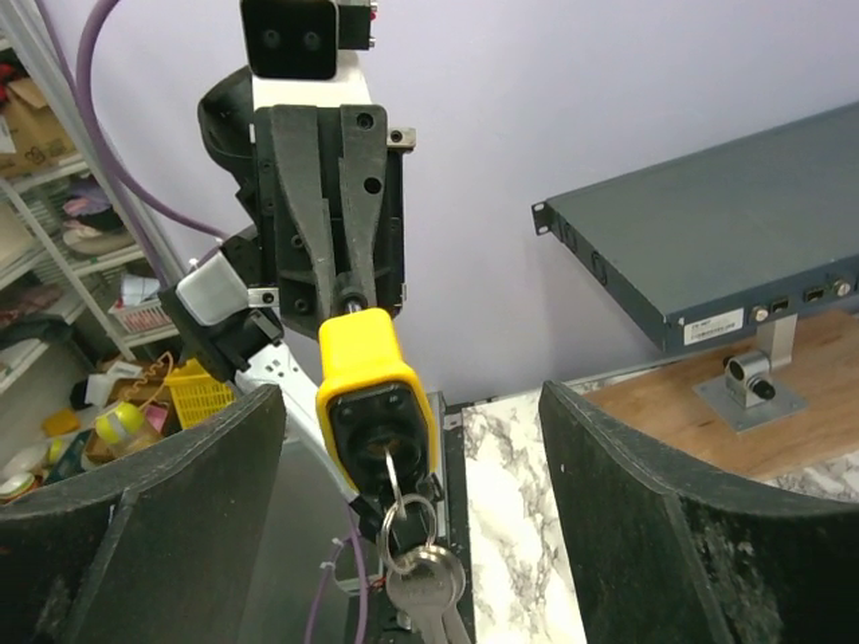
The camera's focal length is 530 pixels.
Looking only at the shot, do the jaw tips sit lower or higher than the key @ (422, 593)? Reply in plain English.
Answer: The jaw tips are higher in the shot.
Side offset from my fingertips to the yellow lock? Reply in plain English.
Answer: It comes to 0.009 m left.
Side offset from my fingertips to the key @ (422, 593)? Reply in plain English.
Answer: About 0.003 m right.
